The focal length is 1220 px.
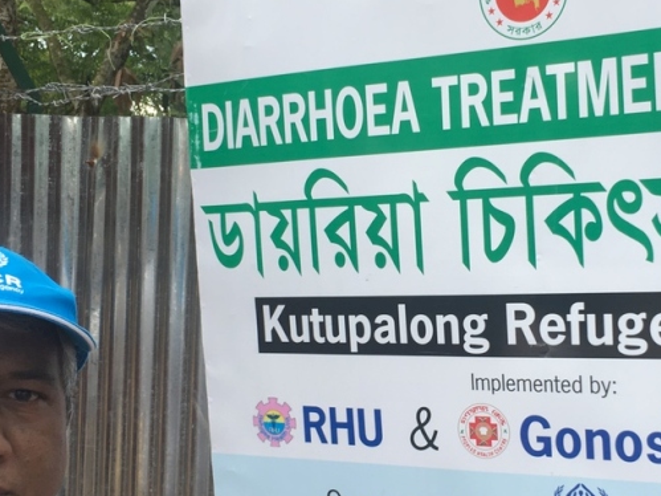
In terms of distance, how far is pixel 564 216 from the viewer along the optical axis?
2846mm

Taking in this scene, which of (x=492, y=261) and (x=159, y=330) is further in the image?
(x=159, y=330)

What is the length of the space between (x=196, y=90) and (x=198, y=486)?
1248mm

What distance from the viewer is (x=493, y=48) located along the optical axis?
2.96 meters

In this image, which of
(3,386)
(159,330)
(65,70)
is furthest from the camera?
(65,70)

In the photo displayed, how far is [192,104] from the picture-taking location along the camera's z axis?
11.6 ft

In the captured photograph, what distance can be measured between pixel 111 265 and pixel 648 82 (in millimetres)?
2079

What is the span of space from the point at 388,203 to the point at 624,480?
3.00ft

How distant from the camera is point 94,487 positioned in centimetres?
418

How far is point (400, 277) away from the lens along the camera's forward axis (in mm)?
3099

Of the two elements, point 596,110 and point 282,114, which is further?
point 282,114

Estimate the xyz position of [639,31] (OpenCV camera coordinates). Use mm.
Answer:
(693, -487, 2730)

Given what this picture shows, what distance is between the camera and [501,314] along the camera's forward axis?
2935mm

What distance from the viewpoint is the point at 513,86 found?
9.61 feet

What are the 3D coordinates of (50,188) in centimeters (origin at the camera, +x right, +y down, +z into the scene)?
(-97, -20, 437)

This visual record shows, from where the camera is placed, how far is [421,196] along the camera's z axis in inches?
121

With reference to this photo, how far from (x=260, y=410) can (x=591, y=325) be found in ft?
3.34

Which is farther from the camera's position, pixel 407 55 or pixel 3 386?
pixel 407 55

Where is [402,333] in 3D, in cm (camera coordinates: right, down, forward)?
(18, 22, 310)

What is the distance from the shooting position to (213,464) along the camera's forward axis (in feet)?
11.4

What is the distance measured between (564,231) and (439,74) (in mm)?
516

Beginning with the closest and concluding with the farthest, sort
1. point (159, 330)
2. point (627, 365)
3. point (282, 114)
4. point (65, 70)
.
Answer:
point (627, 365)
point (282, 114)
point (159, 330)
point (65, 70)

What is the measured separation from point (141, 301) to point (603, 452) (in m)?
1.80
